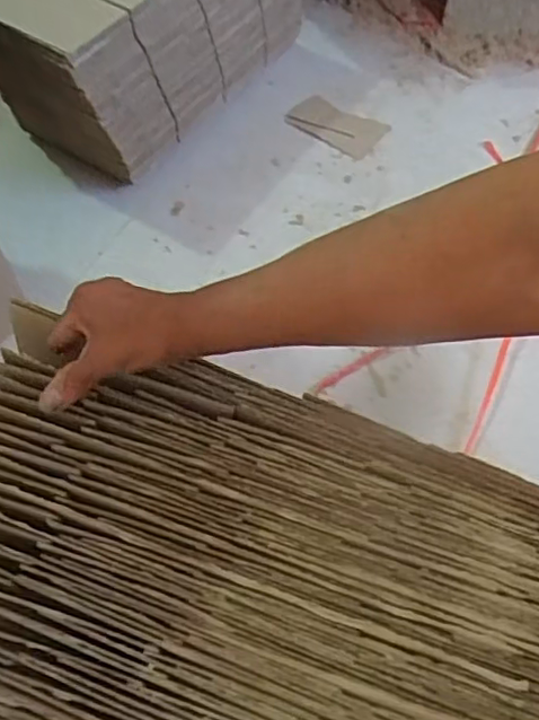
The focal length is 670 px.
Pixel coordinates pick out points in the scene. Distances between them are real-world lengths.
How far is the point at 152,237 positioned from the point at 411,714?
574mm

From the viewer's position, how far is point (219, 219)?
802 mm

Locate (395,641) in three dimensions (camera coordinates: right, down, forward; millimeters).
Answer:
(70, 157, 380)

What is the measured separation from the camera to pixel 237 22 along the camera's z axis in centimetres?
77.7

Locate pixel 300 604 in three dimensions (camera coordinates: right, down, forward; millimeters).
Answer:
(18, 140, 389)

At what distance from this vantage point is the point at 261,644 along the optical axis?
14.91 inches

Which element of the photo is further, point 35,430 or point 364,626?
point 35,430

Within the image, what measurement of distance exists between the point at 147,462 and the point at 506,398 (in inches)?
15.03

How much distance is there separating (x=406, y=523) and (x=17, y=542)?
0.782 feet

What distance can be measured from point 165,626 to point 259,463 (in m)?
0.112

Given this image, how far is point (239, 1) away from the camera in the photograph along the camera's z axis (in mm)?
764

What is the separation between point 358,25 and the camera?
1.026 metres

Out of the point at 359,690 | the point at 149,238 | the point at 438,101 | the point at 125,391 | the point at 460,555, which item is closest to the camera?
the point at 359,690

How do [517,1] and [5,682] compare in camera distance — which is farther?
[517,1]

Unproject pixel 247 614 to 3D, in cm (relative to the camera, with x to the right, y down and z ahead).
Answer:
(-1.3, 14.6, 38.7)

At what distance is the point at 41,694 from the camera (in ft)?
1.201

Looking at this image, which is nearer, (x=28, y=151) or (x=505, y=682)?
(x=505, y=682)

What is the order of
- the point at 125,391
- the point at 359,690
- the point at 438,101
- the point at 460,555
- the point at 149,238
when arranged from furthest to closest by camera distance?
the point at 438,101
the point at 149,238
the point at 125,391
the point at 460,555
the point at 359,690

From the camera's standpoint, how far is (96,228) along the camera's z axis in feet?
2.565

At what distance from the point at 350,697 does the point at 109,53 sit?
0.582 metres

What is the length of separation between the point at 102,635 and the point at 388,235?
272 mm

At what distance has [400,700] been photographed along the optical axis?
365 mm

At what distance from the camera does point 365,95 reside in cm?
92.4
